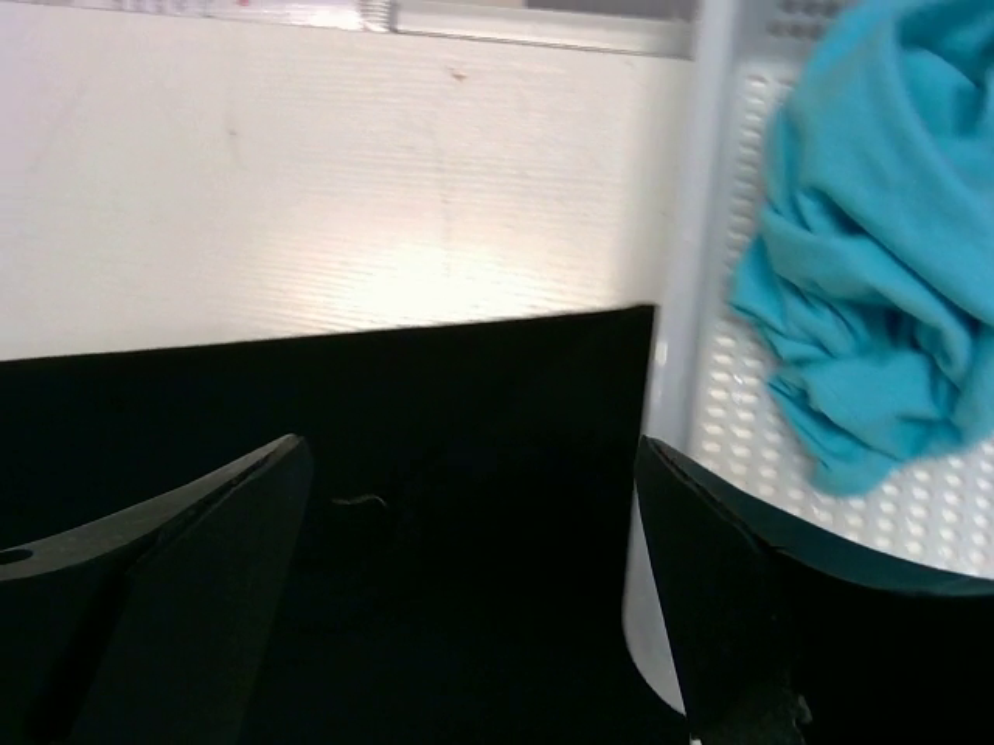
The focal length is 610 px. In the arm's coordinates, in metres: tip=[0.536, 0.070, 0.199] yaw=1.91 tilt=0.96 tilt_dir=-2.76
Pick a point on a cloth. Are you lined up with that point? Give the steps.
Cloth: at (864, 283)
Spot straight below the gripper: (507, 435)
Offset right in the image ~ 0.145 m
Offset up in the image ~ 0.062 m
Image right, in the arm's axes = (cos(yaw), sin(yaw)) = (cos(1.91), sin(1.91)) = (-0.333, 0.943)
Image up, in the arm's axes = (-sin(yaw), cos(yaw)) = (-0.943, -0.333)
Move = offset right * image right + offset up * image up = 0.145 * (-0.333, 0.943) + 0.062 * (-0.943, -0.333) = (-0.107, 0.116) m
Target = tip + move = (0.536, 0.070) + (-0.107, 0.116) = (0.429, 0.186) m
Distance to move = sqrt((-0.107)**2 + 0.116**2) = 0.158 m
Lined up (within 0.02 m)? 0.158 >= 0.02, so no
